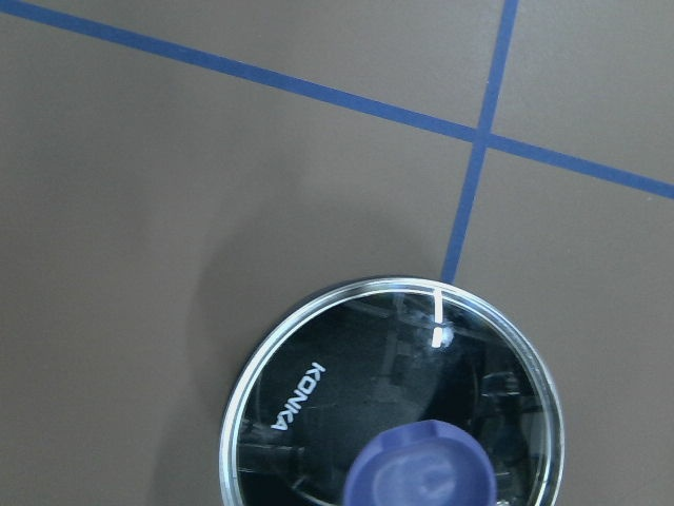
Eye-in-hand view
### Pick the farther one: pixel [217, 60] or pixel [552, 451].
That would be pixel [217, 60].

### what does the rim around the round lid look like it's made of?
shiny metal

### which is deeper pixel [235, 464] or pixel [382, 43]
Pixel [382, 43], I'd say.

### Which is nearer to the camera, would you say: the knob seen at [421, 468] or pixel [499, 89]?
It's the knob seen at [421, 468].

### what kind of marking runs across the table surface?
crossing straight lines

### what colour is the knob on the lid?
the knob is a bluish purple.

